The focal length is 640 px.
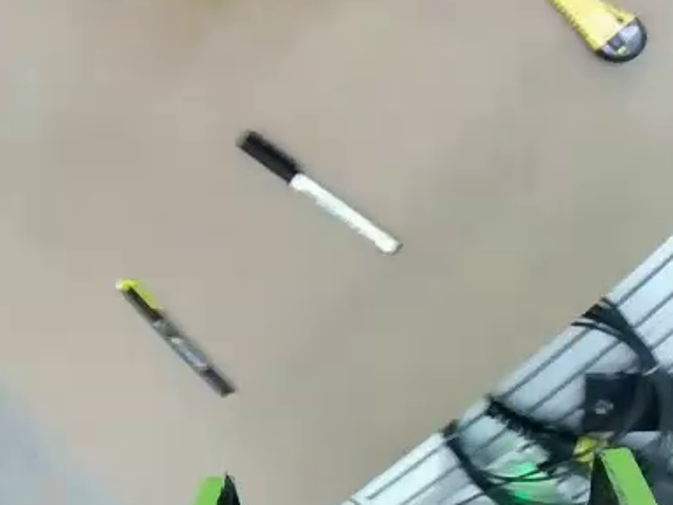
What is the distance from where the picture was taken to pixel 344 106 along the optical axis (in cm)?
43.4

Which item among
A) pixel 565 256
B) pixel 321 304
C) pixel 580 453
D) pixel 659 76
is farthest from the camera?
pixel 580 453

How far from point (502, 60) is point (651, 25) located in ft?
0.346

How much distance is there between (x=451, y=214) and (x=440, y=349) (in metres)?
0.102

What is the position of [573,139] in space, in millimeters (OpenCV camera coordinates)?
(158, -77, 400)

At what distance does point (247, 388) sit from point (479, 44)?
1.054ft

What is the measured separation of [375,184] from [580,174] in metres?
0.142

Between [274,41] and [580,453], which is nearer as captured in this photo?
[274,41]

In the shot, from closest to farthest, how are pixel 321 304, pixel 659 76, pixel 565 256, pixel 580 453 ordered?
pixel 659 76 → pixel 565 256 → pixel 321 304 → pixel 580 453

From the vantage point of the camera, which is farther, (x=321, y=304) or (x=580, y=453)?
(x=580, y=453)

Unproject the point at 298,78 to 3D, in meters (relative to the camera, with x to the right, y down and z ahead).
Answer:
(-0.027, -0.123, 0.437)

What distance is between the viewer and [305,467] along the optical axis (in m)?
0.519

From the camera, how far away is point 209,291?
497 mm

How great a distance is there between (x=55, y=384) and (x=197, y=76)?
1.081ft

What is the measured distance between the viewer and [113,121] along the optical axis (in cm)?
48.2

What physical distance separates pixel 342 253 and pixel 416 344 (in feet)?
0.285

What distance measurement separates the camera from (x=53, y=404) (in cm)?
57.8

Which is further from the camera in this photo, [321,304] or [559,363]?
[559,363]

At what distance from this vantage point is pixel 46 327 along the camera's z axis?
1.816 feet

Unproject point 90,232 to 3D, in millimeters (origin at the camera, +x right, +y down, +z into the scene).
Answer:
(-210, -19, 513)

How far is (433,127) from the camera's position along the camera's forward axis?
422mm

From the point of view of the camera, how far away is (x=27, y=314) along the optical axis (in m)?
0.557

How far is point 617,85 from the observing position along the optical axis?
383 mm
